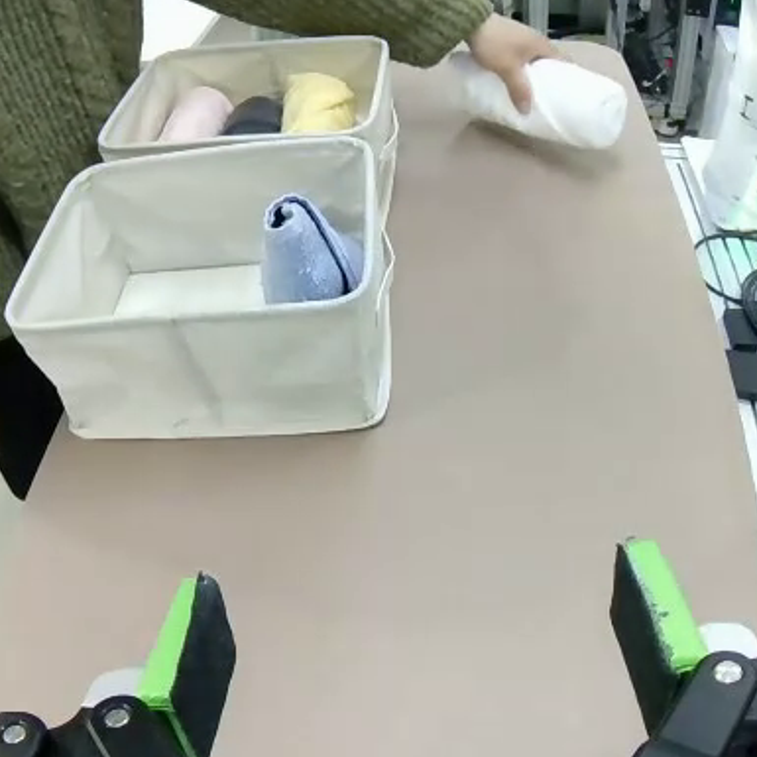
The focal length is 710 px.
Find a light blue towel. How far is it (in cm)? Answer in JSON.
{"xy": [313, 262], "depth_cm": 48.9}
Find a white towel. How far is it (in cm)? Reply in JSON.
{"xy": [579, 105], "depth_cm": 73.1}
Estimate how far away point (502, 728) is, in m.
0.416
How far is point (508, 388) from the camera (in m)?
0.593
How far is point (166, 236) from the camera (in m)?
0.707
